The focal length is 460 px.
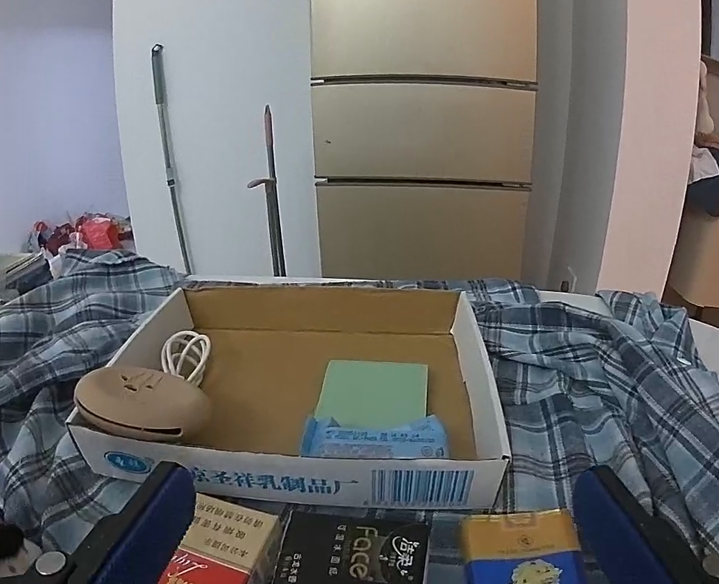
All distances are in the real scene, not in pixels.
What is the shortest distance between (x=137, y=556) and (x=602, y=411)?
0.289 m

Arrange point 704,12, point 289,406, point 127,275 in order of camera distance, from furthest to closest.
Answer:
1. point 704,12
2. point 127,275
3. point 289,406

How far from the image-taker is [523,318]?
0.368 metres

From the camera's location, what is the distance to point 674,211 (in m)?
1.042

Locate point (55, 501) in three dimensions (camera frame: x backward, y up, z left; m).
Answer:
(-0.197, -0.114, 0.178)

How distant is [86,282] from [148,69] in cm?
144.8

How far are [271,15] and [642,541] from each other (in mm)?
1685

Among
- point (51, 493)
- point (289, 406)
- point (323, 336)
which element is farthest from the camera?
point (323, 336)

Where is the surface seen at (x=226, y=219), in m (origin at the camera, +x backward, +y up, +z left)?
(-1.703, 0.288, 0.519)

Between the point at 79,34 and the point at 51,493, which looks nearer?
the point at 51,493

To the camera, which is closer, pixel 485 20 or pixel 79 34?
pixel 485 20

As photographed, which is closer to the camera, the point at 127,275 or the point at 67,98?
the point at 127,275

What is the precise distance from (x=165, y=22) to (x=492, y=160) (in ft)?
4.341

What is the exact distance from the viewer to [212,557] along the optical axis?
0.536ft

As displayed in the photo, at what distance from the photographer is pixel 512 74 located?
35.94 inches

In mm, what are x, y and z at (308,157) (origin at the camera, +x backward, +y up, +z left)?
(-1566, 482, 183)

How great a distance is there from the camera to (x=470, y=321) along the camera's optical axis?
0.311 metres

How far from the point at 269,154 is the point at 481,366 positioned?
114.2 centimetres

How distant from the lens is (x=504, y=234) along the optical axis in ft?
3.513

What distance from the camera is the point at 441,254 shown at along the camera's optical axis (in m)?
1.118

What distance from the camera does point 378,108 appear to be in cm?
99.1

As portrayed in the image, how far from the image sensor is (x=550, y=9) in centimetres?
124.0

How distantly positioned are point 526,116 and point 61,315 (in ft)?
3.225
